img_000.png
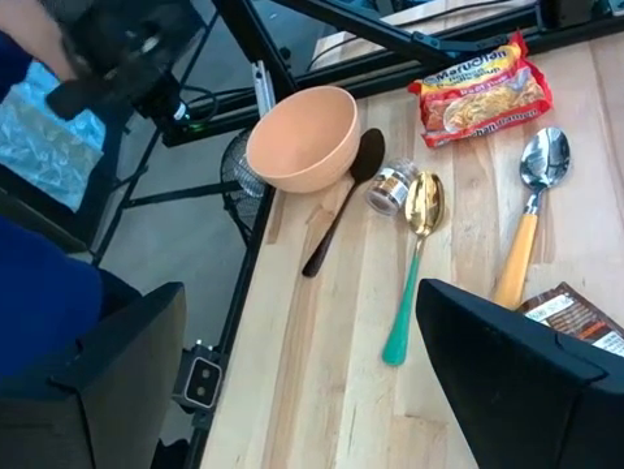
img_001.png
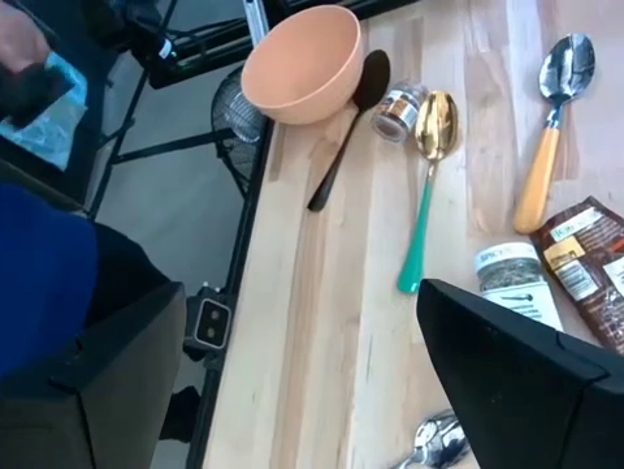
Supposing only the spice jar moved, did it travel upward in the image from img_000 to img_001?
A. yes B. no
A
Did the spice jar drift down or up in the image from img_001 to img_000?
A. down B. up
A
